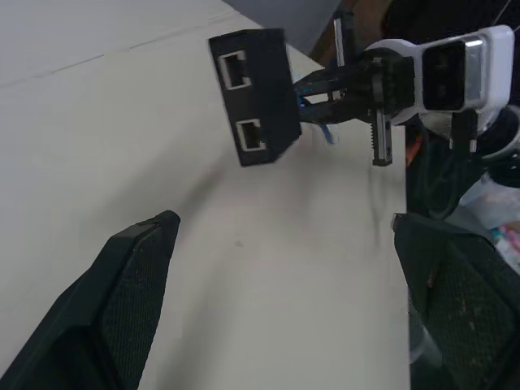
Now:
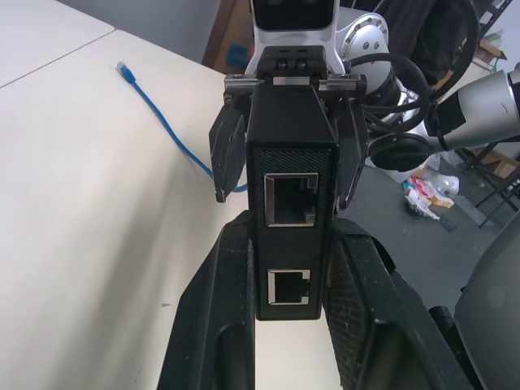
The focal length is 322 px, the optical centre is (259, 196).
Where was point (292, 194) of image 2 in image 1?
moved
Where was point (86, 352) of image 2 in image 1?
[209, 297]
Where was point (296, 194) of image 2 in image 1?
moved
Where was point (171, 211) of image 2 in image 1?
[289, 199]
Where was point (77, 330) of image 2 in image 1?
[205, 276]
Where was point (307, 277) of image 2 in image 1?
moved
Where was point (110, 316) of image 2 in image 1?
[230, 274]
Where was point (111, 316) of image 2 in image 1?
[231, 274]
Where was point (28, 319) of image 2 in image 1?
hidden
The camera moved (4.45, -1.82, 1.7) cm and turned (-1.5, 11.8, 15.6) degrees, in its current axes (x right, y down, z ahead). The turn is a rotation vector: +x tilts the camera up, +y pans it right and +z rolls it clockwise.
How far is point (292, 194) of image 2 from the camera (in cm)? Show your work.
Match in image 1: it moved, so can't triangulate
Depth ~ 8.0 cm
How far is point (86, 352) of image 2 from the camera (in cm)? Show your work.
Match in image 1: (209, 297)
Lens distortion: small
Corrected for the turn = (209, 297) rotated by (1.5, -11.8, -15.6) degrees = (169, 312)
Parallax in x = 169 - 86 = 83 px
Pixels from centre = 169 - 259 = -90 px
Depth = (focal length * move right - pixels from centre * move ahead) / parallax = (322 * 4.45 - (-90) * 1.7) / 83 = (1432.9 - (-153)) / 83 = 1585.9 / 83 = 19.1 cm
